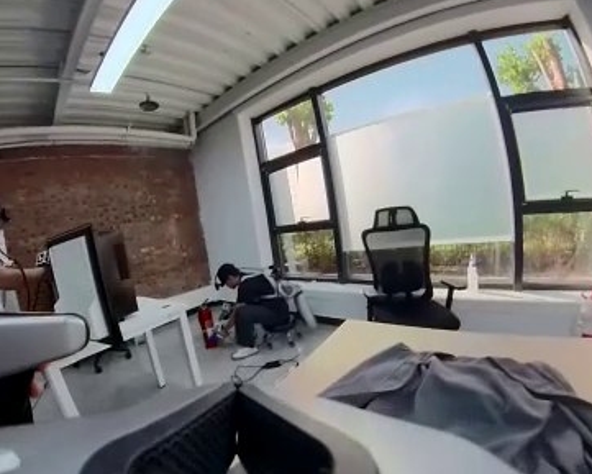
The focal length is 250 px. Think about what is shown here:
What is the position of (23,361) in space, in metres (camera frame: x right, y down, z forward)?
(-0.126, 0.057, 0.063)

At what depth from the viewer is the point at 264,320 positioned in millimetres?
2095

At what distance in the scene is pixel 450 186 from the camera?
2.072m

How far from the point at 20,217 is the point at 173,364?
88.74 inches

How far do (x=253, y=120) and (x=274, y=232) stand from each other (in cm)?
147.2

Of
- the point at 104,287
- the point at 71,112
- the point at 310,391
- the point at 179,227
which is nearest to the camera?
the point at 310,391

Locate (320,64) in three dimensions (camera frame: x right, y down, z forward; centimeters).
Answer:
(28.9, -165.0, 219.6)

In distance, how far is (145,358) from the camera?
193.8 cm

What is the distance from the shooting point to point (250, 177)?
293.2cm

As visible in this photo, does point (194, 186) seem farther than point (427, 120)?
Yes

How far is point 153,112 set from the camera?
2.671 metres

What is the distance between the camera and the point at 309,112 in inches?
106.45

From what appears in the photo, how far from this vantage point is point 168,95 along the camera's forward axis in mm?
2458

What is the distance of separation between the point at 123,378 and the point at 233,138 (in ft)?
9.515

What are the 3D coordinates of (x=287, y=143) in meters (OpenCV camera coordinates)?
(-0.075, -1.121, 2.925)

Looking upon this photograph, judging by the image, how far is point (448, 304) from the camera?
1.563 m

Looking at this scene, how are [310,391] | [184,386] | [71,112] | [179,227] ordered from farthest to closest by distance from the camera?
1. [179,227]
2. [71,112]
3. [184,386]
4. [310,391]

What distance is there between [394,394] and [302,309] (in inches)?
73.82

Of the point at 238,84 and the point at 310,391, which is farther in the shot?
the point at 238,84

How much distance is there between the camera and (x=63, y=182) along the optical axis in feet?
6.529

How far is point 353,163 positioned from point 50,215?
3293mm

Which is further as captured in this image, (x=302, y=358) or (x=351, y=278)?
(x=351, y=278)

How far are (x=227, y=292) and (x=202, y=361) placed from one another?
1.544m
